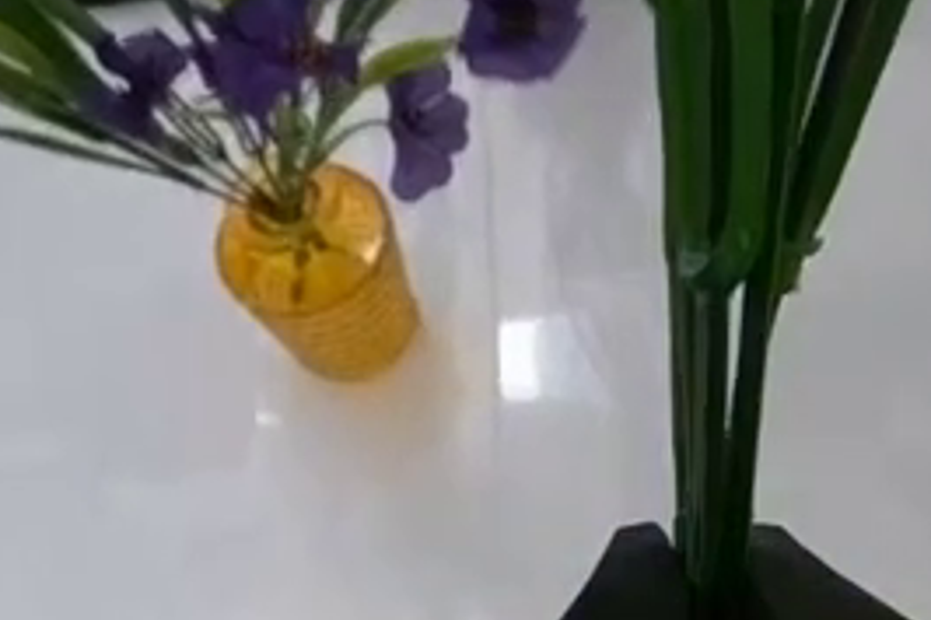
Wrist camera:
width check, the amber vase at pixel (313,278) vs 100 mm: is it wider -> No.
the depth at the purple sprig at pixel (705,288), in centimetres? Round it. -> 11 cm.
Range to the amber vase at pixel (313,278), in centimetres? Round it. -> 45 cm.
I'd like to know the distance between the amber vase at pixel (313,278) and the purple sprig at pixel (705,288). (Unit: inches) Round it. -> 14 in.
